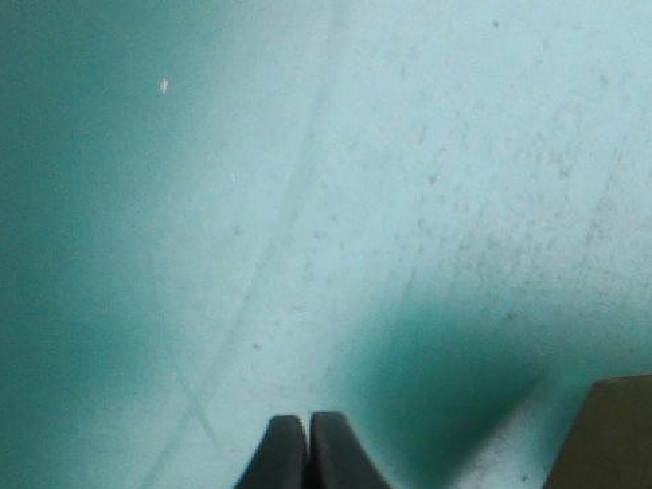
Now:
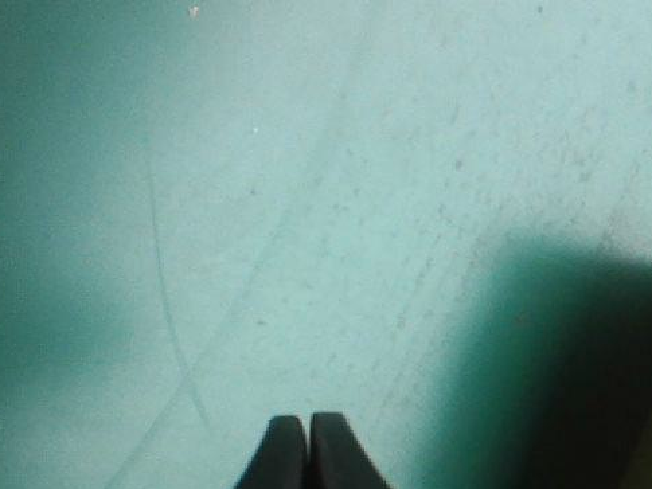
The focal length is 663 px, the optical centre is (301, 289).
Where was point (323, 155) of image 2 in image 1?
[298, 189]
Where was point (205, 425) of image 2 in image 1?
[216, 442]
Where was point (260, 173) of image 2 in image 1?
[241, 214]
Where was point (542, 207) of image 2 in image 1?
[522, 207]
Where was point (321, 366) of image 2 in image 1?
[319, 379]
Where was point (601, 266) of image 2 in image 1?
[593, 256]
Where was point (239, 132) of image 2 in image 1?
[218, 180]
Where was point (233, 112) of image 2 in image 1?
[210, 163]
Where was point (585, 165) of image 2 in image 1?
[563, 162]
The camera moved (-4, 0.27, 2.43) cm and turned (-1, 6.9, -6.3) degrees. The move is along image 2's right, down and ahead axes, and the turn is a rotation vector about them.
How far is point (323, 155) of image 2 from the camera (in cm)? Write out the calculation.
Match in image 1: (298, 189)
Lens distortion: small
With the camera's turn undone = (298, 189) rotated by (1, -6.9, 6.3) degrees = (230, 172)
Shift in x = 230 - 323 = -93 px
Pixels from centre = 230 - 301 = -71 px
Depth = (focal length * move right - pixels from centre * move ahead) / shift = (663 * (-4) - (-71) * 2.43) / (-93) = (-2652 - (-172.53)) / (-93) = -2479.47 / (-93) = 26.7 cm
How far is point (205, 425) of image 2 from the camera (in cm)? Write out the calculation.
Match in image 1: (216, 442)
Lens distortion: small
With the camera's turn undone = (216, 442) rotated by (1, -6.9, 6.3) degrees = (118, 419)
Shift in x = 118 - 205 = -87 px
Pixels from centre = 118 - 301 = -183 px
Depth = (focal length * move right - pixels from centre * move ahead) / shift = (663 * (-4) - (-183) * 2.43) / (-87) = (-2652 - (-444.69)) / (-87) = -2207.31 / (-87) = 25.4 cm
